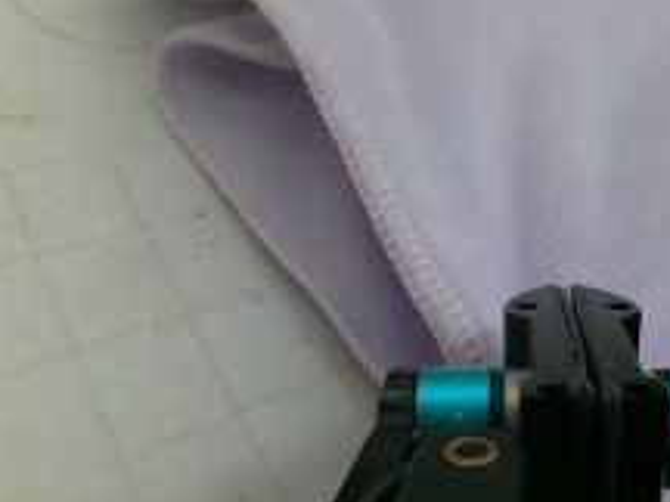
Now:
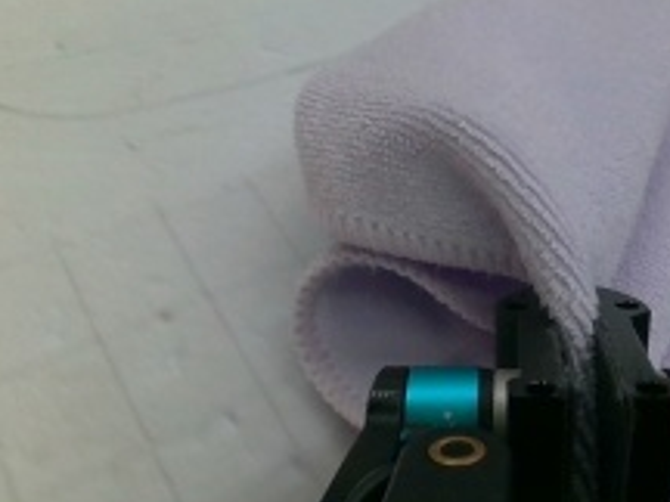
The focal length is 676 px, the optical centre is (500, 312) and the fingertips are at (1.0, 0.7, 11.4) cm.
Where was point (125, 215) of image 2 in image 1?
[166, 132]
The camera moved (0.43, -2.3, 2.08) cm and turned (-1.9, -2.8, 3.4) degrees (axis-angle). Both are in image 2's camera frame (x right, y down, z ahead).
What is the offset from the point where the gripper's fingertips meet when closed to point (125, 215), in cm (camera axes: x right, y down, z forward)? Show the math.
Match in image 1: (166, 132)
Lens distortion: small
Without the rotation = (166, 132) rotated by (1.9, 2.8, -3.4) degrees = (193, 131)
Parallax in y = 131 - 215 = -84 px
Pixels from centre = 131 - 312 = -181 px
Depth = (focal length * move down - pixels from centre * move ahead) / parallax = (676 * (-2.3) - (-181) * 2.08) / (-84) = (-1554.8 - (-376.48)) / (-84) = -1178.32 / (-84) = 14.0 cm
Right of the camera = (x - centre x) * depth / focal length = (125 - 500) * 14.0 / 676 = -7.8 cm
Down from the camera = (y - centre y) * depth / focal length = (215 - 312) * 14.0 / 676 = -2.0 cm
From the fingertips = (right, down, depth) - fingertips = (-7.8, -2.0, 14.0) - (1.0, 0.7, 11.4) = (-8.8, -2.7, 2.6) cm
Between the fingers? no
